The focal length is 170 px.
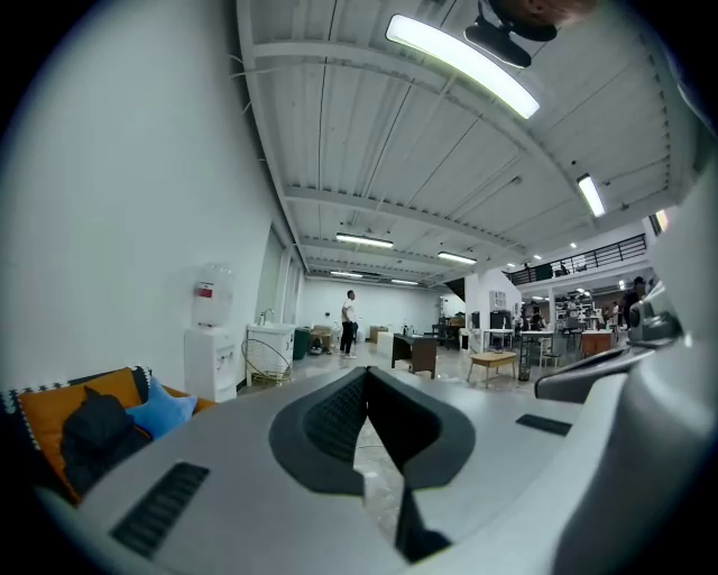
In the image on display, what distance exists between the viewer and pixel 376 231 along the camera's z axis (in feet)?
12.112

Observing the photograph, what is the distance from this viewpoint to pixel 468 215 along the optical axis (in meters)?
2.682

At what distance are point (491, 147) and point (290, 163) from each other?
250.0cm

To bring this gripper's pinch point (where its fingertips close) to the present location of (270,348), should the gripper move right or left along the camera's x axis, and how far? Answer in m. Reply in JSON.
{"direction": "left", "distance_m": 1.190}

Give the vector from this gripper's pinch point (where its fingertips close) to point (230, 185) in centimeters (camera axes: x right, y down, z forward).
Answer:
(-123.5, -96.9, 108.3)

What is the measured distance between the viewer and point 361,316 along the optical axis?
194.90 inches

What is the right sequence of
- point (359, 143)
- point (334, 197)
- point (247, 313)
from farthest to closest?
point (334, 197)
point (247, 313)
point (359, 143)

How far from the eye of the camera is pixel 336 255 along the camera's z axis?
4829 millimetres

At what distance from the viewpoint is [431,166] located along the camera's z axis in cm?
181.7

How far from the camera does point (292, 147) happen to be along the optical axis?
5.314 ft

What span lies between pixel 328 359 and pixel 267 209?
3.191 metres

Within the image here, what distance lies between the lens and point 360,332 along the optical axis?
4.894m

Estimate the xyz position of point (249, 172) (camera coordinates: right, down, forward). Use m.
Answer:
(-1.252, -1.240, 1.453)

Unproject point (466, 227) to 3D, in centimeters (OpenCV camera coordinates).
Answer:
(204.5, -114.5, 297.9)

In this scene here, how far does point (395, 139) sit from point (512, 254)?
14.059 ft

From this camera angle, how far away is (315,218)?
3.247 m

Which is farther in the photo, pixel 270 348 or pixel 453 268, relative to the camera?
pixel 453 268

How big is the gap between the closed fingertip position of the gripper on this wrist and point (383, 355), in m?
4.807

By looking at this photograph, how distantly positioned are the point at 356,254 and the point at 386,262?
3.107ft

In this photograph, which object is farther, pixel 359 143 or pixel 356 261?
pixel 356 261

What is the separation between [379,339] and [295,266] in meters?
3.284

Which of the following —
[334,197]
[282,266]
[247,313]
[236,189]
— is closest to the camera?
[236,189]

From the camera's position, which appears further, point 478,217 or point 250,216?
point 478,217

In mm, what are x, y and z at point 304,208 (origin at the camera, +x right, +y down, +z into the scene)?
(-1089, -1419, 2887)

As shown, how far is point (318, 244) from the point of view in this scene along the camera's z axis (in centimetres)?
415.3

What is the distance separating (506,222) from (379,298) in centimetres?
372.9

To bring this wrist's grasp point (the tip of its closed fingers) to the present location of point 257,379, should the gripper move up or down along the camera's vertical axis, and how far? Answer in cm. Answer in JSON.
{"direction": "down", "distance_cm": 120.2}
